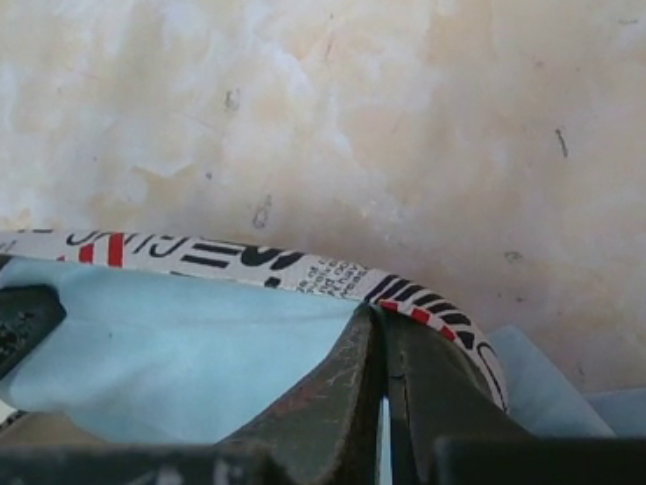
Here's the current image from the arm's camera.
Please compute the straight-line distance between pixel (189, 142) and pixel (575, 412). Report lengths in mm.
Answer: approx 143 mm
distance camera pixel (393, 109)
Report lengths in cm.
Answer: Roughly 18.8 cm from the viewpoint.
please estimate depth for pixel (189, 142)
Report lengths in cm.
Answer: Pixel (189, 142) sits about 22.6 cm away.
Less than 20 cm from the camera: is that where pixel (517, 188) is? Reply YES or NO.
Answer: YES
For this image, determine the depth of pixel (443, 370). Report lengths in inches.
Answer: I'd say 4.1 in.
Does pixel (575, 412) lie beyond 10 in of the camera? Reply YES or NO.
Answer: NO
